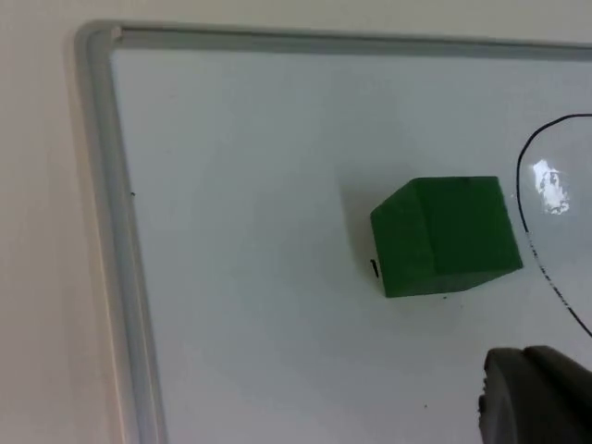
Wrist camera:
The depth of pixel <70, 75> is 28.7cm.
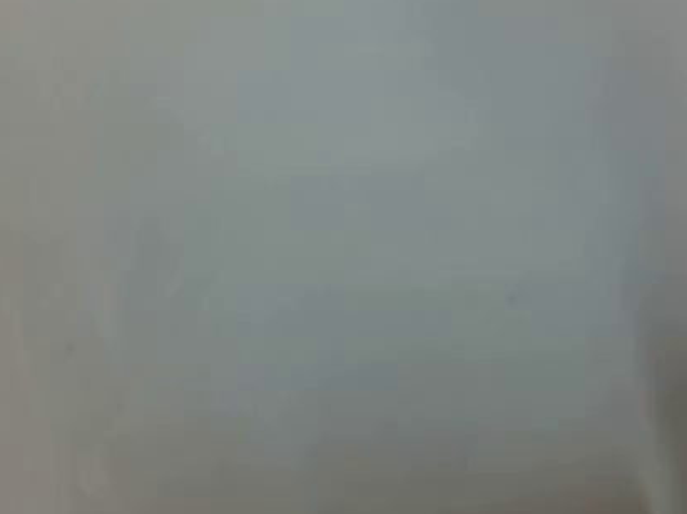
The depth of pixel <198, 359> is 13.8cm.
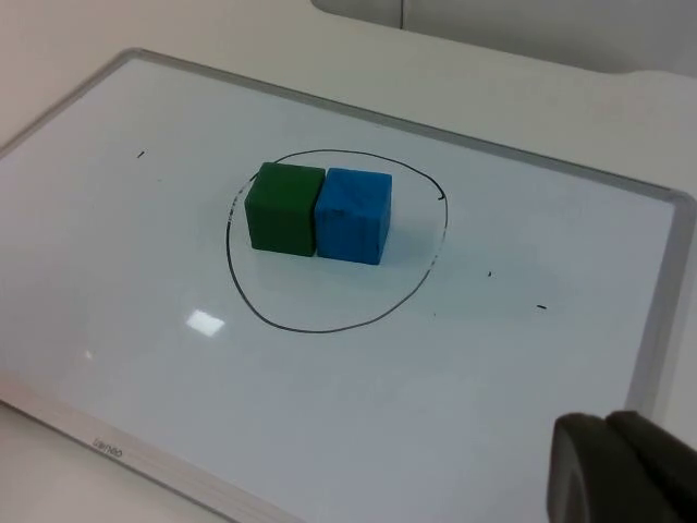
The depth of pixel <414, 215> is 53.8cm.
